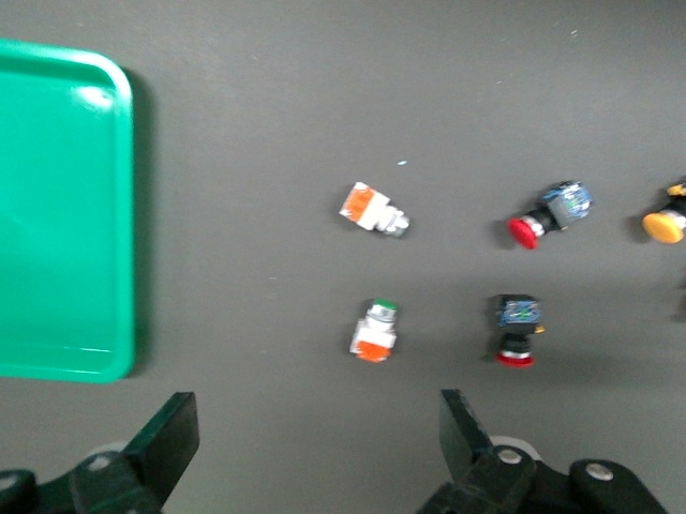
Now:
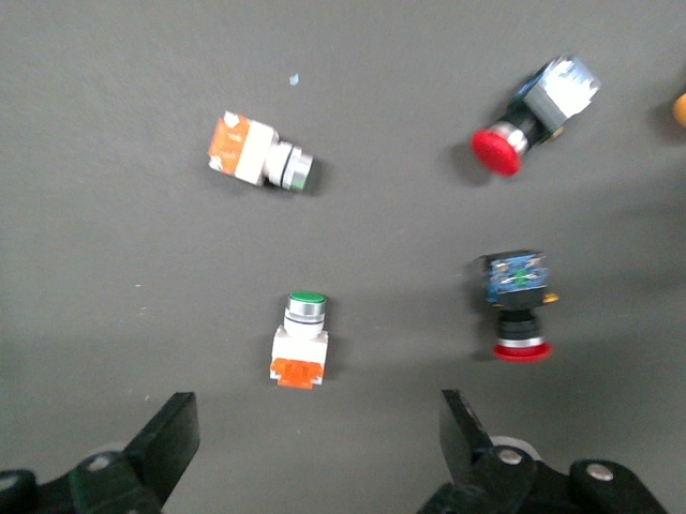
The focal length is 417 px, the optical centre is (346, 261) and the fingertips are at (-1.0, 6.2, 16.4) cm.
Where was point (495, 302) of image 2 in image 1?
[503, 326]
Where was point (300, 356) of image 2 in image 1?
[375, 341]
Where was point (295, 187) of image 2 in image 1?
[392, 234]
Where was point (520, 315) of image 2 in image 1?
[518, 337]
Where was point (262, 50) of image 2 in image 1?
[384, 140]
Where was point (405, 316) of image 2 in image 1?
[444, 325]
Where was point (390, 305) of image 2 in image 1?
[435, 316]
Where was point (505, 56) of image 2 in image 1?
[539, 169]
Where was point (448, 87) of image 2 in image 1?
[499, 183]
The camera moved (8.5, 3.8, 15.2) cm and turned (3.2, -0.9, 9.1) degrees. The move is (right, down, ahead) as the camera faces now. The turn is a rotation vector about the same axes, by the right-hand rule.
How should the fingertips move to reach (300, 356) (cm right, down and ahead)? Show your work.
Match in image 1: (375, 341)
Lens distortion: small
Corrected for the turn = (375, 341) rotated by (-3.2, 0.9, -9.1) degrees = (396, 359)
Disparity in x = 396 − 300 = 96 px
Pixels from centre = 396 − 346 = 50 px
Depth = (focal length × move right − pixels from centre × move ahead) / disparity = (417 × 8.5 − 50 × 15.2) / 96 = (3544.5 − 760) / 96 = 2784.5 / 96 = 29.0 cm
Right of the camera = (x − centre x) × depth / focal length = (300 − 346) × 29.0 / 417 = -3.2 cm
Down from the camera = (y − centre y) × depth / focal length = (356 − 261) × 29.0 / 417 = 6.6 cm
Offset = (right, down, depth) − fingertips = (-3.2, 6.6, 29.0) − (-1.0, 6.2, 16.4) = (-2.2, 0.4, 12.6) cm
Would closing now pinch that exact spot? no
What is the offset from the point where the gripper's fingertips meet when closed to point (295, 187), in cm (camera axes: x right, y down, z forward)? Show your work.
Match in image 1: (392, 234)
Lens distortion: small
Corrected for the turn = (392, 234) rotated by (-3.2, 0.9, -9.1) degrees = (395, 250)
Disparity in x = 395 − 295 = 100 px
Pixels from centre = 395 − 346 = 49 px
Depth = (focal length × move right − pixels from centre × move ahead) / disparity = (417 × 8.5 − 49 × 15.2) / 100 = (3544.5 − 744.8) / 100 = 2799.7 / 100 = 28.0 cm
Right of the camera = (x − centre x) × depth / focal length = (295 − 346) × 28.0 / 417 = -3.4 cm
Down from the camera = (y − centre y) × depth / focal length = (187 − 261) × 28.0 / 417 = -5.0 cm
Offset = (right, down, depth) − fingertips = (-3.4, -5.0, 28.0) − (-1.0, 6.2, 16.4) = (-2.4, -11.2, 11.6) cm
Would closing now pinch that exact spot? no
